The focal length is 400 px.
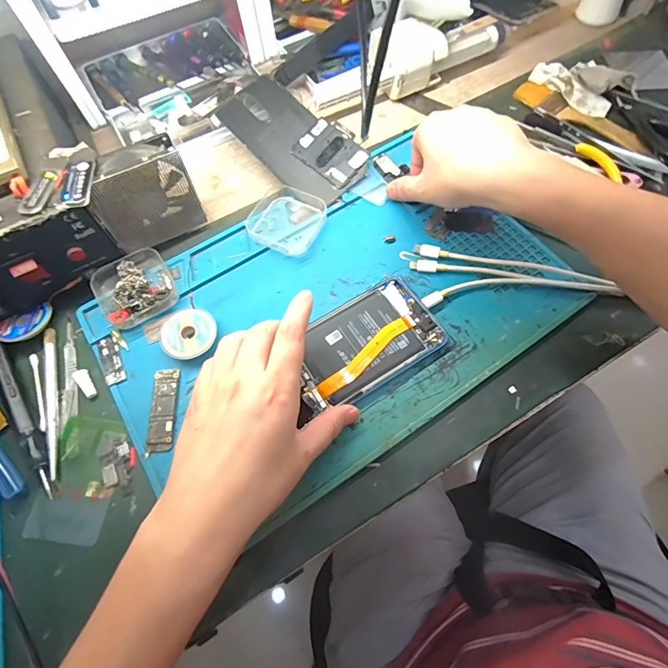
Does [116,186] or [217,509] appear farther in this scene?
[116,186]

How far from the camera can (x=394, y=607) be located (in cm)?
41.6

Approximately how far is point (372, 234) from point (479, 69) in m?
0.27

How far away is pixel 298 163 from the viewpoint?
0.40 meters

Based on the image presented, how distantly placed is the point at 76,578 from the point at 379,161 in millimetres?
424

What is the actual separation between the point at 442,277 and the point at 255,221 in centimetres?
18.0

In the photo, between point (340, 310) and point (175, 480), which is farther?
point (340, 310)

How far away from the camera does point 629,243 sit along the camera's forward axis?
0.26 meters

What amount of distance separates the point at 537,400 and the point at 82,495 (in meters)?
0.34

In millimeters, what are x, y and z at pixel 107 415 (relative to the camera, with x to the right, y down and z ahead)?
(-177, 64, 316)

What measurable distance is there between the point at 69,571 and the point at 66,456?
0.08 meters

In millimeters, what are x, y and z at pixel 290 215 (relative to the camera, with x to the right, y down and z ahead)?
(-42, -114, 389)

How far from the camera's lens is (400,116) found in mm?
442

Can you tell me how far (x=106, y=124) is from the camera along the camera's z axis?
1.484 feet

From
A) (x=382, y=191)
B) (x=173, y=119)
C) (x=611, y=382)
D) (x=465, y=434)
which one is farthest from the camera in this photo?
(x=611, y=382)

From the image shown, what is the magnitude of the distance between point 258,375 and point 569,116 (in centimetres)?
42.3

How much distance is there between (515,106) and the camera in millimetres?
438

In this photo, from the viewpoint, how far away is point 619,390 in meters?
1.03

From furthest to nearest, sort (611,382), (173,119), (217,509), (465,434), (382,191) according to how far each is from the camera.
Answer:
(611,382) → (173,119) → (382,191) → (465,434) → (217,509)

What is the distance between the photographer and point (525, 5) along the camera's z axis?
49.8 centimetres

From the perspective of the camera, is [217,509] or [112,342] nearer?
[217,509]

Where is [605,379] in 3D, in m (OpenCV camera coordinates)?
(0.707, 0.120, 1.050)

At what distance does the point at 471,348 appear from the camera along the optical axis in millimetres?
325
